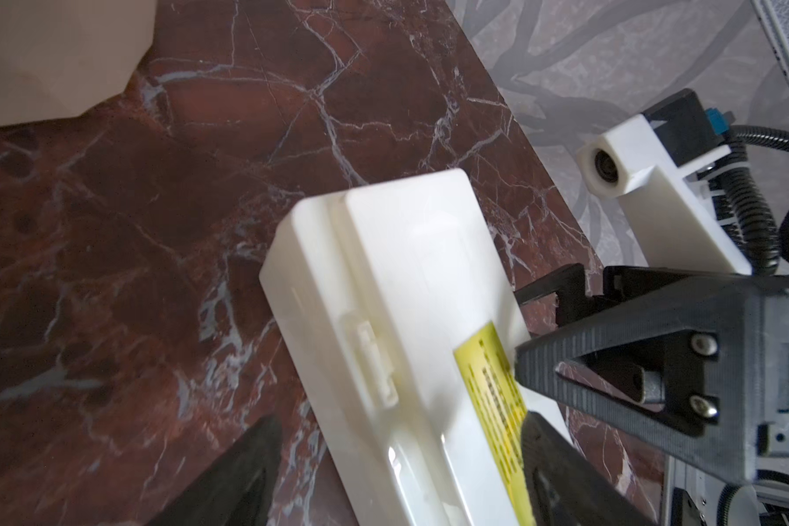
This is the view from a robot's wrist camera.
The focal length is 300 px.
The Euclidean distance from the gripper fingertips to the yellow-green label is 2 in.
